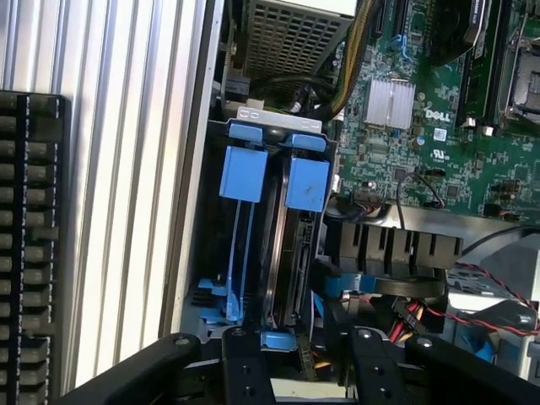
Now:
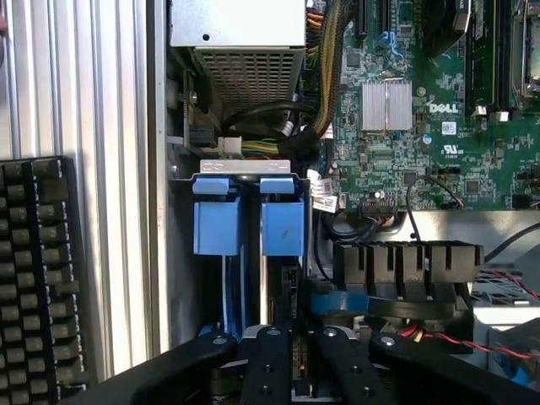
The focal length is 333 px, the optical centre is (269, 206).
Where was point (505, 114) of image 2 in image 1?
[490, 129]
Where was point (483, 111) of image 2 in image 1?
[473, 123]
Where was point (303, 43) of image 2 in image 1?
[353, 14]
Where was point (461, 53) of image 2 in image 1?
[459, 69]
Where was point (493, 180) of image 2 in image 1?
[470, 188]
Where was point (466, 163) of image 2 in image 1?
[450, 169]
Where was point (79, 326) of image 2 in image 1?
[53, 275]
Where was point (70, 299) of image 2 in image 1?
[48, 244]
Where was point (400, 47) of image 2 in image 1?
[408, 52]
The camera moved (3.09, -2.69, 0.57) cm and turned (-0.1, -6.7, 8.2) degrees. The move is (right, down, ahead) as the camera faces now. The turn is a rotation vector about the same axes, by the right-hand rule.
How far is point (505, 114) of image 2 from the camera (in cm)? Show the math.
Match in image 1: (490, 129)
Lens distortion: small
Without the rotation = (490, 129) rotated by (0.1, 6.7, -8.2) degrees = (536, 85)
Disparity in x = 536 - 505 = 31 px
Pixels from centre = 536 - 269 = 267 px
Depth = (focal length * move right - pixels from centre * move ahead) / disparity = (333 * 3.09 - 267 * 0.57) / 31 = (1028.97 - 152.19) / 31 = 876.78 / 31 = 28.3 cm
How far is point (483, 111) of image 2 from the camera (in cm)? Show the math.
Match in image 1: (473, 123)
Lens distortion: small
Without the rotation = (473, 123) rotated by (0.1, 6.7, -8.2) degrees = (515, 82)
Disparity in x = 515 - 483 = 32 px
Pixels from centre = 515 - 269 = 246 px
Depth = (focal length * move right - pixels from centre * move ahead) / disparity = (333 * 3.09 - 246 * 0.57) / 32 = (1028.97 - 140.22) / 32 = 888.75 / 32 = 27.8 cm
